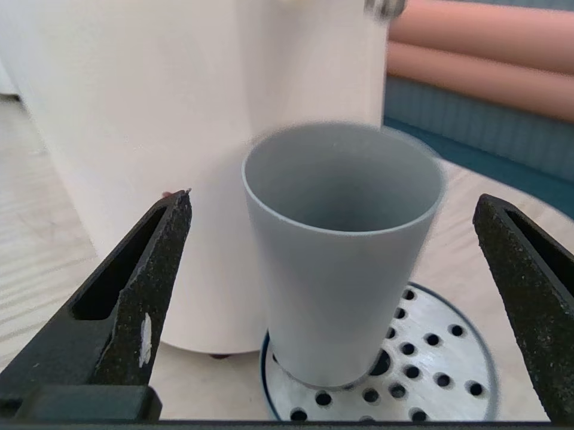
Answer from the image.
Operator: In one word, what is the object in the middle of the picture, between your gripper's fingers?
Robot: Cup
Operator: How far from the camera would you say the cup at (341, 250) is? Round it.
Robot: Its depth is about 0.13 metres.
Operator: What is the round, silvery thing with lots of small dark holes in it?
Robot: A perforated metal drip tray
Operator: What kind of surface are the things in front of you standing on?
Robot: They are on a pale, light-coloured surface that looks like wood.
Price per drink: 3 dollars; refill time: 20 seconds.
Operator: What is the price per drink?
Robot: The price per drink is 3 dollars.
